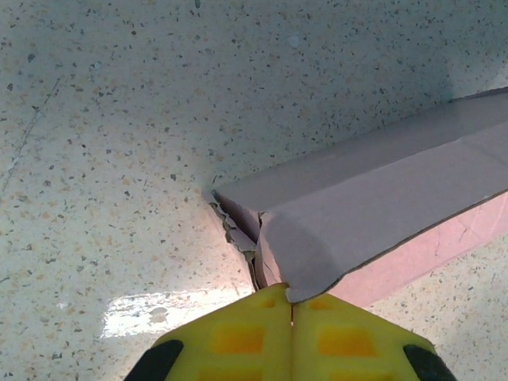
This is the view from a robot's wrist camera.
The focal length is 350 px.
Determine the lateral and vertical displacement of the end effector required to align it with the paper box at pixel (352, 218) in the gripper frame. 1.6 centimetres to the right, 2.1 centimetres up
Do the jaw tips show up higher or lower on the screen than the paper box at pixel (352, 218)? Lower
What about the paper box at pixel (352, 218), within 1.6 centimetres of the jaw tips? No
